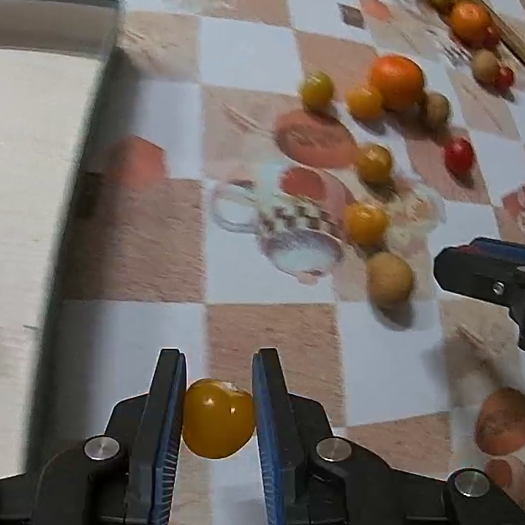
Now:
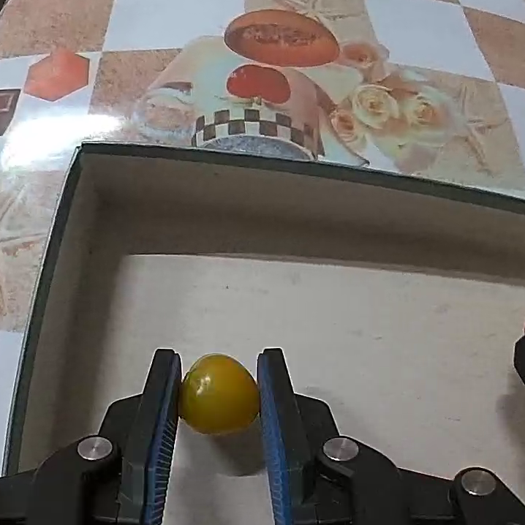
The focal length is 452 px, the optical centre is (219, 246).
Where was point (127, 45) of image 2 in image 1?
out of view
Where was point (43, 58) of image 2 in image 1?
out of view
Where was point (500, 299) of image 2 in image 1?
[35, 60]
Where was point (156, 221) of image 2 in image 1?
out of view
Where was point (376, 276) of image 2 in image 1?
out of view
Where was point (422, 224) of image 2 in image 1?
out of view
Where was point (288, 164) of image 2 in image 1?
out of view
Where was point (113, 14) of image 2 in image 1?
out of view
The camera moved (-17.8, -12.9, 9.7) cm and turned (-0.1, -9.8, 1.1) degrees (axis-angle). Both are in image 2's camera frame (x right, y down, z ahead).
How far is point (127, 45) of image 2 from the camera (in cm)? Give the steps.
Same point in image 1: out of view, so can't triangulate
Depth ~ 18.8 cm
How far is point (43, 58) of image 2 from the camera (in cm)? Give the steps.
Same point in image 1: out of view, so can't triangulate
Depth ~ 18.5 cm
